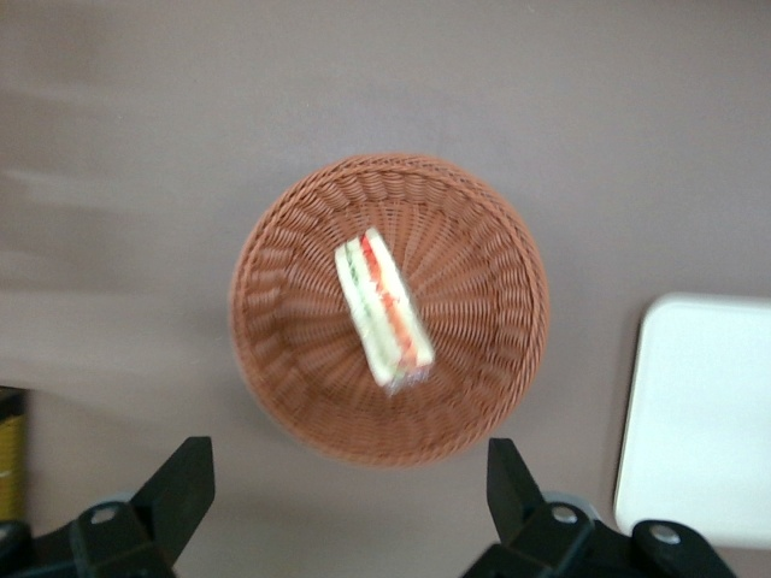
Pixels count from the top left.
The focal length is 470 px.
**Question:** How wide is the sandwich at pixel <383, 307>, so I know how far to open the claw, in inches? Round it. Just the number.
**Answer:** 2

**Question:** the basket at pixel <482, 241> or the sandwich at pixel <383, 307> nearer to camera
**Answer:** sandwich

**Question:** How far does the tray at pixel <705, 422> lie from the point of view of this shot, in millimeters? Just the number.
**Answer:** 504

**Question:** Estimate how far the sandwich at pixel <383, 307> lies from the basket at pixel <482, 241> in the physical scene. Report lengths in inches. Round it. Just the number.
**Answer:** 5

